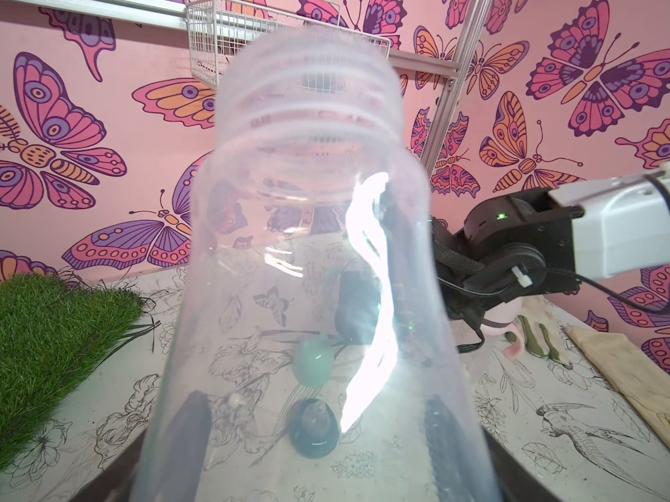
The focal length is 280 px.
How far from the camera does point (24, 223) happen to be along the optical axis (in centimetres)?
40.4

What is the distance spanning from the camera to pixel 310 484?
0.395 feet

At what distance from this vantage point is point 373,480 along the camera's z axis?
0.091 m

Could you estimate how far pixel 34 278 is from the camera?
40.3 cm

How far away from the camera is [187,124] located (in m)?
0.473

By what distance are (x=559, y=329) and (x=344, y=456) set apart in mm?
705

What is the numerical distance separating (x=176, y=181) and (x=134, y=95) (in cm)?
14.0

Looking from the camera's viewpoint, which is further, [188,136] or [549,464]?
[188,136]

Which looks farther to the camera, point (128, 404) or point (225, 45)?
point (225, 45)

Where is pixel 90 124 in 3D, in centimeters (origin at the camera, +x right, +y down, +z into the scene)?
(-36.7, -17.8, 39.7)

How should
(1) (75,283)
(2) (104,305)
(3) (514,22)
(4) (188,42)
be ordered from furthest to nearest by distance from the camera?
(3) (514,22) > (1) (75,283) > (4) (188,42) > (2) (104,305)

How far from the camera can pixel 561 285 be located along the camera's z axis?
0.707ft

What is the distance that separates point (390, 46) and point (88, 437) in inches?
30.57

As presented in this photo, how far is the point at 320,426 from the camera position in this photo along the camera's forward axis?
145 millimetres

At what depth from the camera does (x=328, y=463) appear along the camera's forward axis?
129 millimetres

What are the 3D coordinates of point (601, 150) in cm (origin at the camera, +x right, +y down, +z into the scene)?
(53.0, -18.9, 59.4)

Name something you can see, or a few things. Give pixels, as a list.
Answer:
- clear bottle (311, 243)

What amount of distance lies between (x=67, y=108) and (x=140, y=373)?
0.365 m
